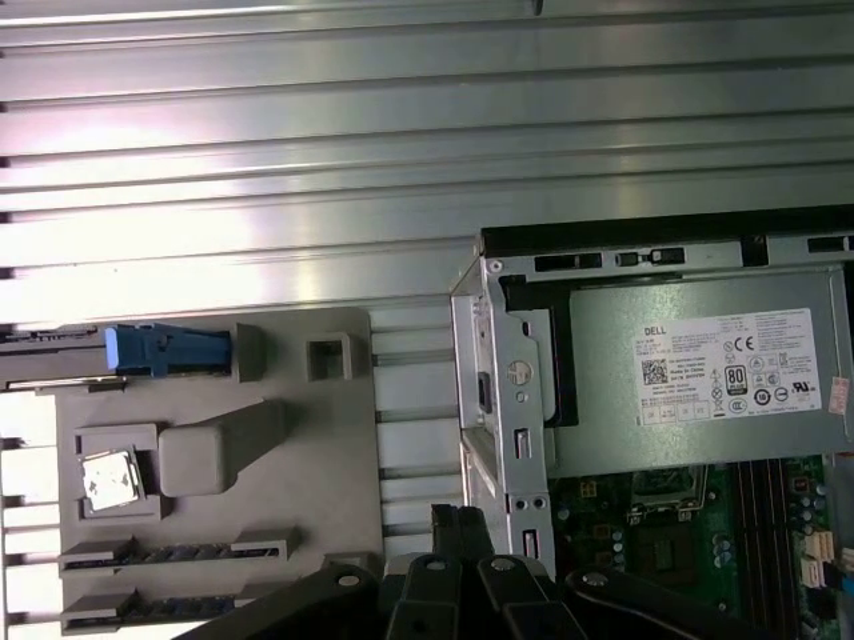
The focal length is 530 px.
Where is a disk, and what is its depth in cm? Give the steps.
Pixel: (167, 350)
Edge pixels: (168, 326), (168, 375)
Size in the image = 375 - 326 = 49 px
Real size: about 2.4 cm
Depth = focal length * real size / size in the image = 530 * 2.4 / 49 = 26.0 cm
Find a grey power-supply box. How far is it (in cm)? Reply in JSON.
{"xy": [707, 372], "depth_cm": 21.7}
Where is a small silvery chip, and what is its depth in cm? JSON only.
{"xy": [107, 480], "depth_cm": 34.4}
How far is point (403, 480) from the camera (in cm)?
36.8
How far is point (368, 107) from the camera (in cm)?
37.9
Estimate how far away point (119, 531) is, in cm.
35.3
